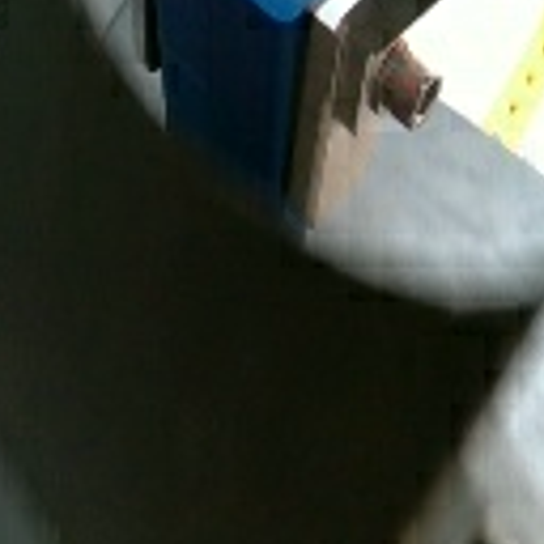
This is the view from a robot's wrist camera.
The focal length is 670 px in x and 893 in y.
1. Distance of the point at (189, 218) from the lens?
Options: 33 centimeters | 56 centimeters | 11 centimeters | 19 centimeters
11 centimeters
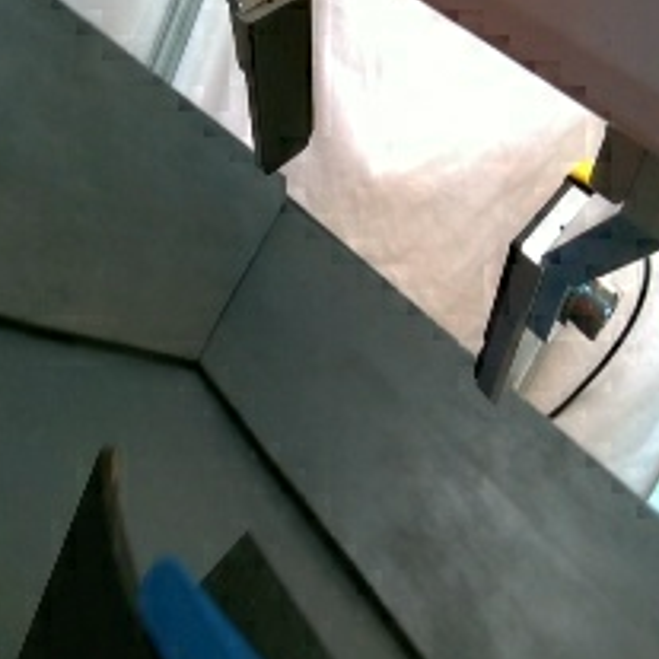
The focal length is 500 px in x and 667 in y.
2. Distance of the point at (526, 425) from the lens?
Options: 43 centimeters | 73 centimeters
43 centimeters
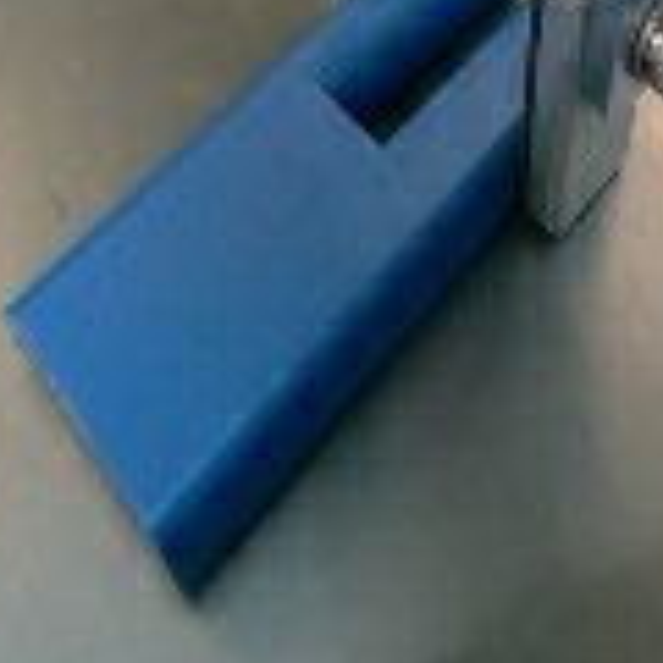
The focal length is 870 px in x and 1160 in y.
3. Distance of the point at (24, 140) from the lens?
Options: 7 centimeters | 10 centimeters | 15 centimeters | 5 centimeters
15 centimeters
